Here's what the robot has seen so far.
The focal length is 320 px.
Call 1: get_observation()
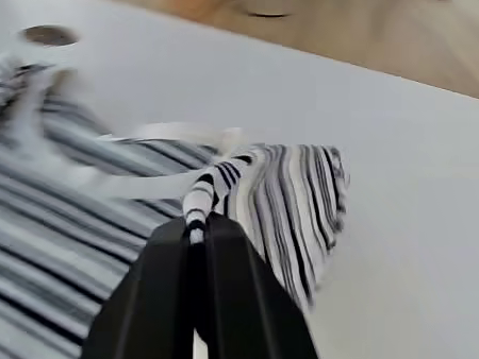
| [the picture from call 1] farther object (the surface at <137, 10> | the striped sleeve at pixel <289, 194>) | The surface at <137, 10>. |
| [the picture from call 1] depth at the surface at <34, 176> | 6.4in. |
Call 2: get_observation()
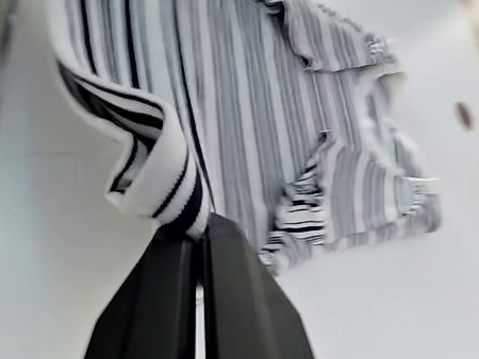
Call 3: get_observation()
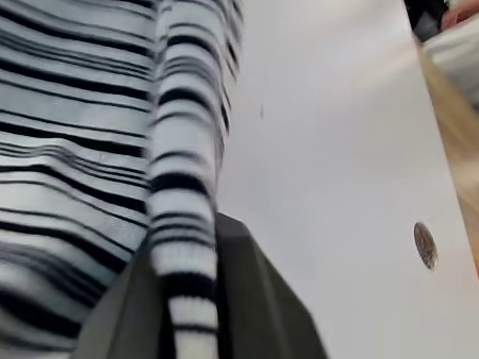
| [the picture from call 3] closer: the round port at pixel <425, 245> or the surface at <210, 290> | The surface at <210, 290>. |
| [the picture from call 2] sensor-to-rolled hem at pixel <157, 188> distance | 2.9in. |
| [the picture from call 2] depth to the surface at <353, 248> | 10.4in. |
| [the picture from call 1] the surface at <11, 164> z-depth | 6.5in. |
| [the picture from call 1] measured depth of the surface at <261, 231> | 5.7in. |
